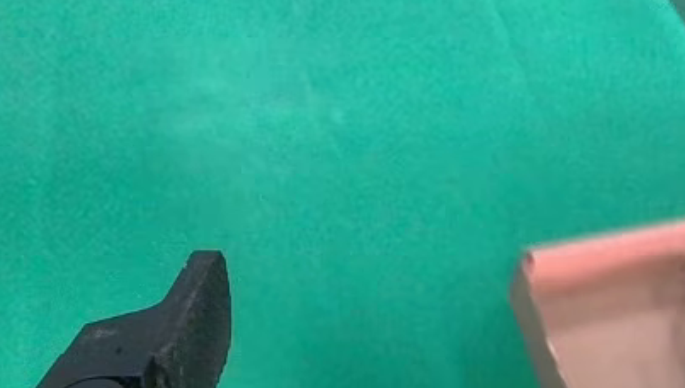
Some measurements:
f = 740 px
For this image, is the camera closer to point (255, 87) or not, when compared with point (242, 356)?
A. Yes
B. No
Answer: B
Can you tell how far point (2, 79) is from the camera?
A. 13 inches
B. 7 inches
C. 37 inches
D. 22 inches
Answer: D
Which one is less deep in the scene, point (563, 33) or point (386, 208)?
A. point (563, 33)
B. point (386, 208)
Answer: B
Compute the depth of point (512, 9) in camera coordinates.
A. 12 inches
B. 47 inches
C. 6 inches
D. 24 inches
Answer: D
